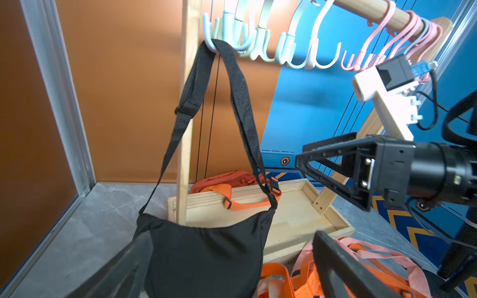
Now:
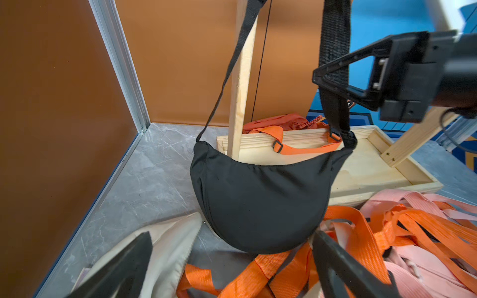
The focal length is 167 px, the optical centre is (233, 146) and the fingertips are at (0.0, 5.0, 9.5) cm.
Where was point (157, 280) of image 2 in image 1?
out of view
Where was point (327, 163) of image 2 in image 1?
[257, 223]
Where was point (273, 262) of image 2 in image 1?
out of view
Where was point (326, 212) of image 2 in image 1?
[261, 270]
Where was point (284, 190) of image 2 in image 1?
[226, 252]
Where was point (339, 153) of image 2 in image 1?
[266, 213]
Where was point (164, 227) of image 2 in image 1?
out of view
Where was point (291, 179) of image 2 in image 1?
[231, 241]
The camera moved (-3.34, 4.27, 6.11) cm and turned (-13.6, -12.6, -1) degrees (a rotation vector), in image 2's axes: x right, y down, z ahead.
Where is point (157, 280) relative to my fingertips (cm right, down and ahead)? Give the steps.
Same point in image 1: out of view, so can't triangulate
Depth ≈ 23.5 cm
Right of the camera ≈ -10.6 cm
Down from the camera ≈ 17.8 cm
Offset = (right, down, depth) - fingertips = (-10.6, 17.8, 23.5) - (0.0, 5.0, 9.5) = (-10.6, 12.8, 14.0) cm
Would closing now pinch that exact spot? no
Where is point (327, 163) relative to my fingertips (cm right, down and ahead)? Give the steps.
Same point in image 1: (257, 223)
Lens distortion: small
Without the rotation = (257, 223) rotated by (13.6, 12.6, 1) degrees = (292, 182)
Shift in x = 292 - 327 = -35 px
Pixels from centre = 292 - 233 = 59 px
Depth = (focal length × move right - pixels from centre × move ahead) / shift = (167 × (-3.34) - 59 × 6.11) / (-35) = (-557.78 - 360.49) / (-35) = -918.27 / (-35) = 26.2 cm
Right of the camera ≈ 14.7 cm
Down from the camera ≈ 2.5 cm
Offset = (right, down, depth) - fingertips = (14.7, 2.5, 26.2) - (0.0, 5.0, 9.5) = (14.7, -2.5, 16.7) cm
Would closing now pinch that exact spot? no
